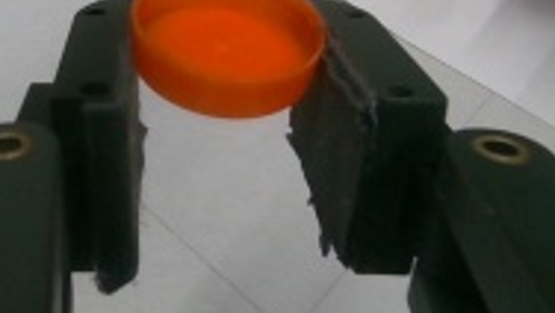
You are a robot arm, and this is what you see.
Question: how far away is the point at (320, 66) from the camera in this shot
[1] 0.059 meters
[2] 0.099 meters
[3] 0.021 meters
[4] 0.035 meters
Answer: 2

Question: Distance of the point at (547, 42) from the lens?
[1] 0.797 meters
[2] 0.211 meters
[3] 0.410 meters
Answer: 2

Question: I want to know how far the point at (211, 308) is from the camera.
[1] 0.228 meters
[2] 0.155 meters
Answer: 2

